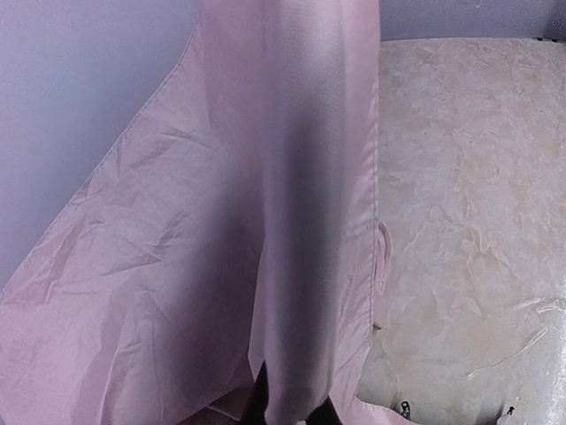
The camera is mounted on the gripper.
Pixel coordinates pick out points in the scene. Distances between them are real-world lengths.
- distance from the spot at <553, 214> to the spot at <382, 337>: 19.8 cm
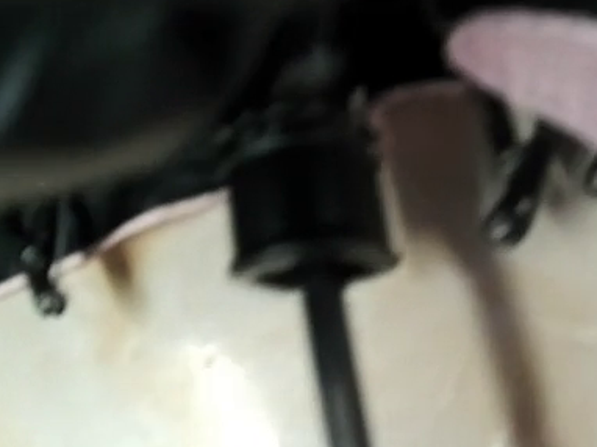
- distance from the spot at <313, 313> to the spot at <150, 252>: 5.8 cm
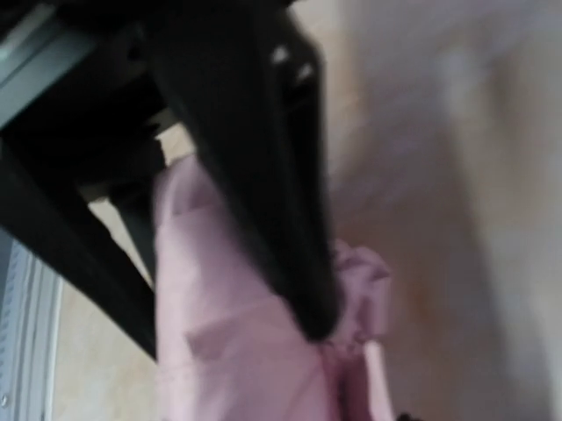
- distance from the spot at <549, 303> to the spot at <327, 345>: 5.8 cm
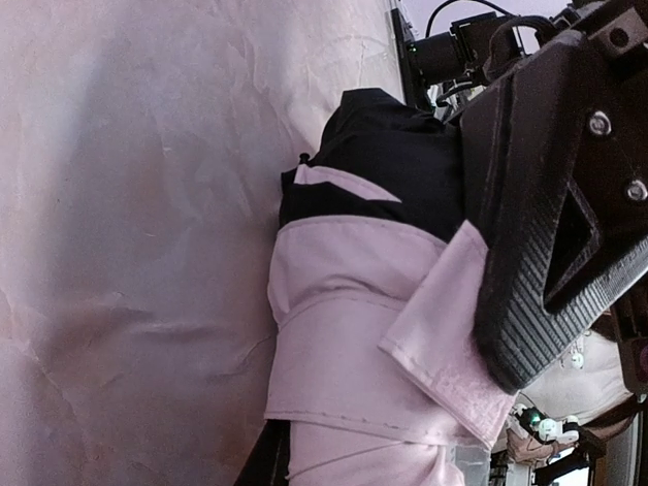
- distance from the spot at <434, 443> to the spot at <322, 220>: 5.7 cm
